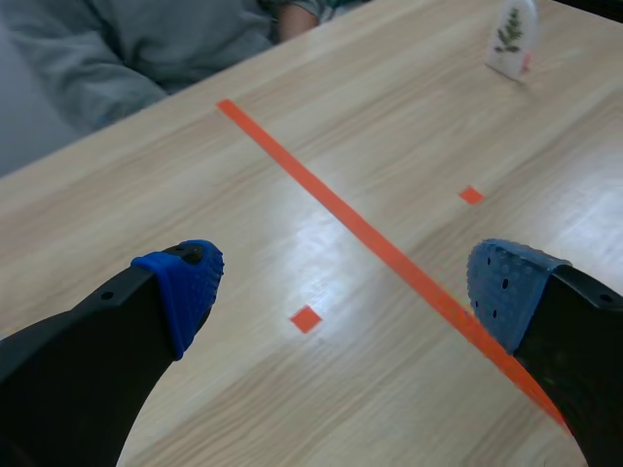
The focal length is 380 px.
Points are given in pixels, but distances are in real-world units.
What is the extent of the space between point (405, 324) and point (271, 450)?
0.146 metres

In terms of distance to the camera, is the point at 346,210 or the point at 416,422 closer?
the point at 416,422

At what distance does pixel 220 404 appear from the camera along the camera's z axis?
0.301 m

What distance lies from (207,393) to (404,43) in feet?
1.798

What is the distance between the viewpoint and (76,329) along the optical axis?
2.73 inches

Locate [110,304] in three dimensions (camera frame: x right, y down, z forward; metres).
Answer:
(-0.042, 0.013, 0.079)

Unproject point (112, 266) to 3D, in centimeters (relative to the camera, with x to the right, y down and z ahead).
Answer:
(-20.5, 2.4, 38.5)

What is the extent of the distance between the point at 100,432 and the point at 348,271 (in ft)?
0.964

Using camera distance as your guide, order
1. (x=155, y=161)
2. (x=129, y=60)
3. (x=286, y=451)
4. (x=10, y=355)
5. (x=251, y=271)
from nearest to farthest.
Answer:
(x=10, y=355) < (x=286, y=451) < (x=251, y=271) < (x=155, y=161) < (x=129, y=60)

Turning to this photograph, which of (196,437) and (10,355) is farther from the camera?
(196,437)

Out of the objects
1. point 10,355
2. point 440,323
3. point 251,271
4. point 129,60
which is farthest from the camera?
point 129,60

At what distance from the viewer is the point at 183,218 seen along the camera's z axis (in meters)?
0.412

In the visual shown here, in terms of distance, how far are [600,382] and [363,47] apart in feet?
1.960

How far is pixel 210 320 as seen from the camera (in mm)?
343

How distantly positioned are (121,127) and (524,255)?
0.543 meters

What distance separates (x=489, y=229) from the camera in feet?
1.231

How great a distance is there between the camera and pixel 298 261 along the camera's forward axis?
371 mm

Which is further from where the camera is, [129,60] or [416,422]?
[129,60]

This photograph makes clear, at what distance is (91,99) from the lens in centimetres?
69.8

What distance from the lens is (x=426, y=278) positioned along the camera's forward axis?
1.147ft

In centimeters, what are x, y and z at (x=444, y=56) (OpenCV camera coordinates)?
(18.7, -26.7, 54.7)

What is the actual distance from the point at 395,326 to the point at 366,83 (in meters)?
0.353

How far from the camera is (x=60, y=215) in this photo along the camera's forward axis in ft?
1.407
